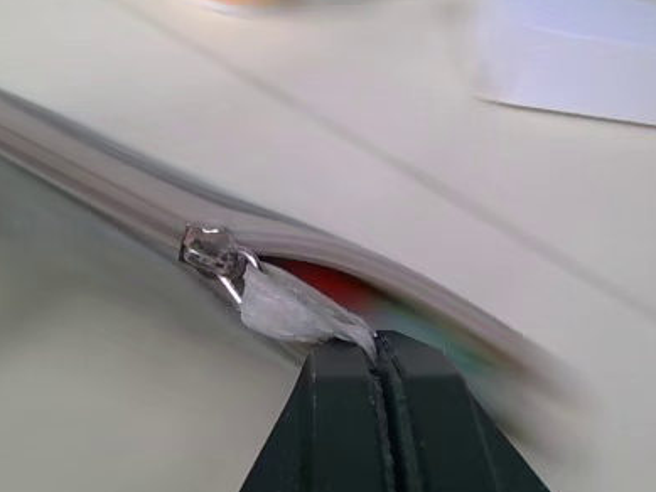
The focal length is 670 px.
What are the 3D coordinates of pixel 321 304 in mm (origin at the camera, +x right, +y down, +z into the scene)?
(-1, 8, 95)

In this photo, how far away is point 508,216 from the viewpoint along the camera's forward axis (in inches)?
12.37

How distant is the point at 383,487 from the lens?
0.062m

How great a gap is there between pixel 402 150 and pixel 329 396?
273mm

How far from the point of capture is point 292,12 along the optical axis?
41.2 cm

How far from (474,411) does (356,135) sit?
0.275 m

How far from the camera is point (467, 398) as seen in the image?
0.073 m

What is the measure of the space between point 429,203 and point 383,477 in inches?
9.98

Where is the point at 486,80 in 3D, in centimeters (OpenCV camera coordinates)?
(8.6, -9.0, 37.6)

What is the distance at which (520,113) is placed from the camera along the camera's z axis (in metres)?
0.381

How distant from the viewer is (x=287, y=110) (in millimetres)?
341

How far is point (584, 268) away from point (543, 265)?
0.019 m

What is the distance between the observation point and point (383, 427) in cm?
7.0

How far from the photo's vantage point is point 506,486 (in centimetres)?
6.3

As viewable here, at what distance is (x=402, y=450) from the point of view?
6.6cm

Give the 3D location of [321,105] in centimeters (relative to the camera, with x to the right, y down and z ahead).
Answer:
(-0.4, -7.2, 35.0)
